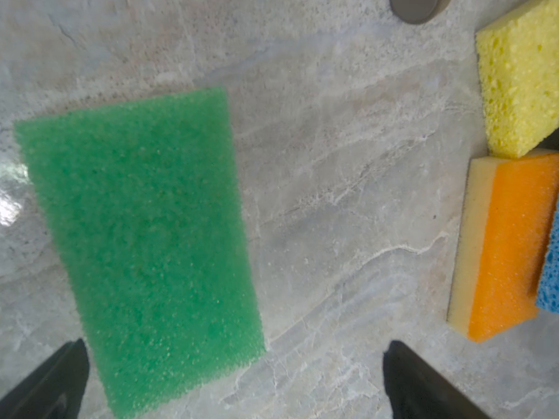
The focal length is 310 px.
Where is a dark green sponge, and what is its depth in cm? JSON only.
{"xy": [132, 167], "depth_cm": 10.5}
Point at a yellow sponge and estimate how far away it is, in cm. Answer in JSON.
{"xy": [556, 52], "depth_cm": 17.9}
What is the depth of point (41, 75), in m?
0.107
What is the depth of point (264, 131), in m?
0.142
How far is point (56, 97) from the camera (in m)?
0.110
